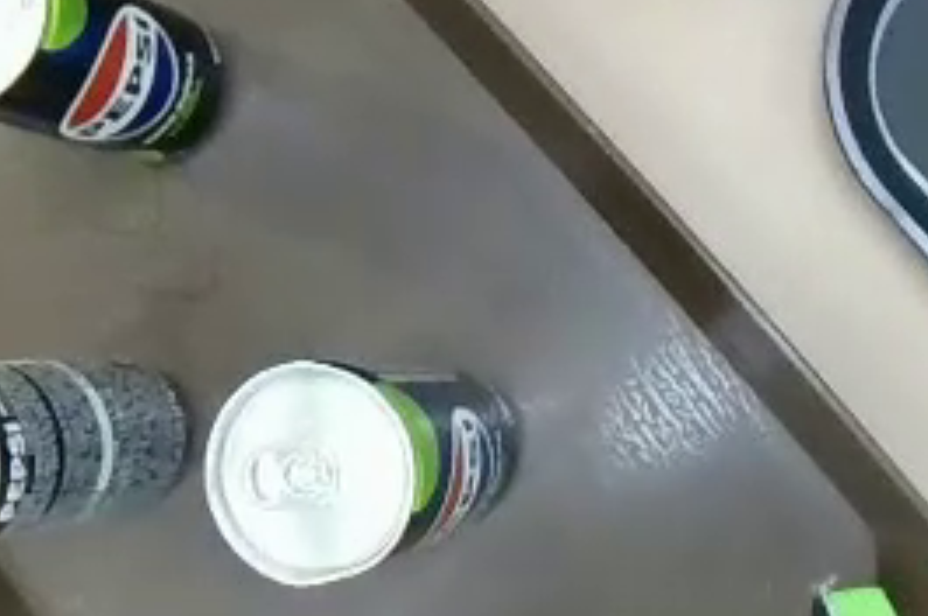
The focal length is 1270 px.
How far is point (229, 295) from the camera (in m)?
0.424
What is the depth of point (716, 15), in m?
0.383
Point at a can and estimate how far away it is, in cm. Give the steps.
Pixel: (341, 463)
Endpoints: (349, 577), (370, 371)
Span in pixels = sqrt((370 - 349)**2 + (577 - 371)**2) = 207 px
Physical span ~ 4.8 cm
Depth = focal length * physical span / span in pixels = 1270 * 4.8 / 207 = 29.4 cm
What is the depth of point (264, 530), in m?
0.290
